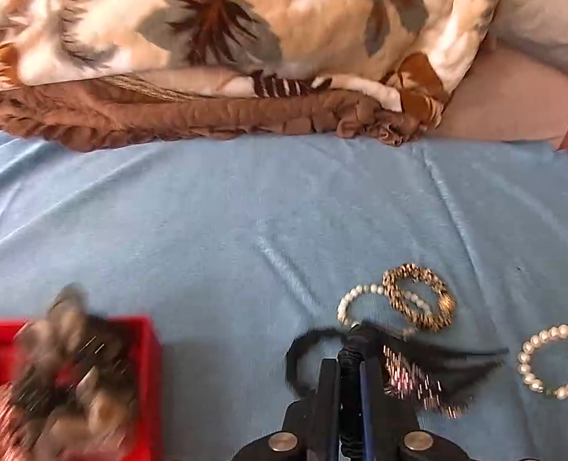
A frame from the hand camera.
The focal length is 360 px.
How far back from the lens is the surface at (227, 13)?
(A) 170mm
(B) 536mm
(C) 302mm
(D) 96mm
C
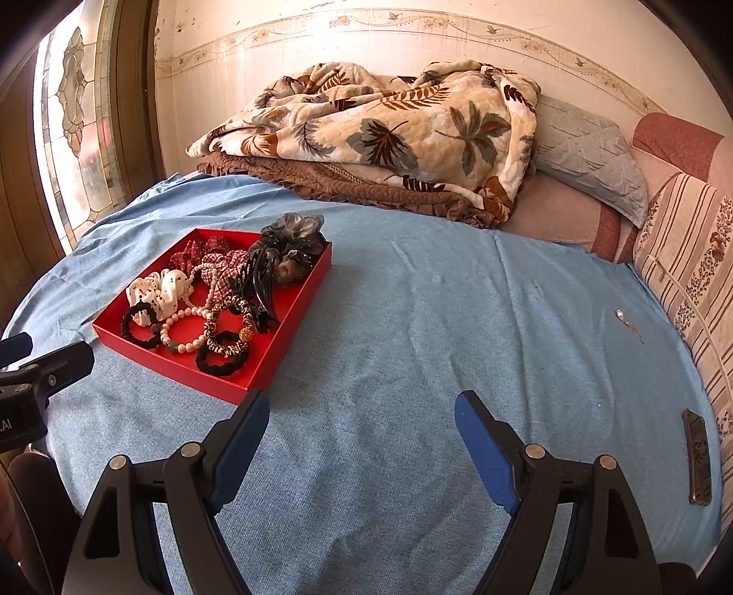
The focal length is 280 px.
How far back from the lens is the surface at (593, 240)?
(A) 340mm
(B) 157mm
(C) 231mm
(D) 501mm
D
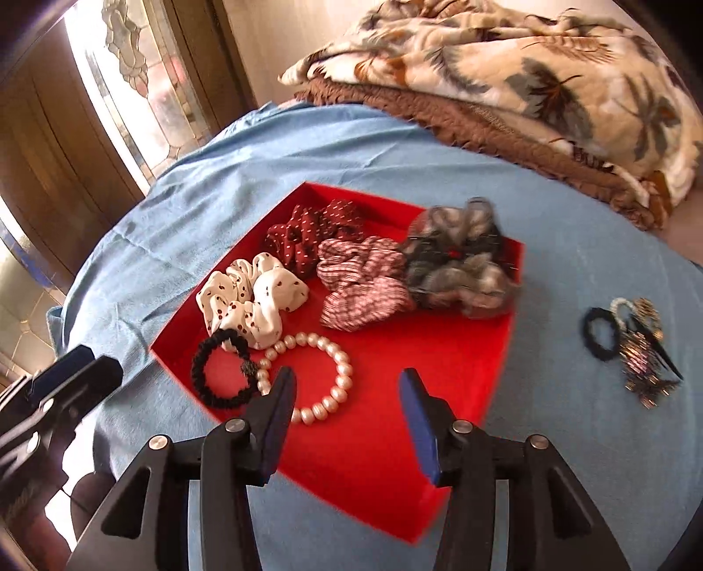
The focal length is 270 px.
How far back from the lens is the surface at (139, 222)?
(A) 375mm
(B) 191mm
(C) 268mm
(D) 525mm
A
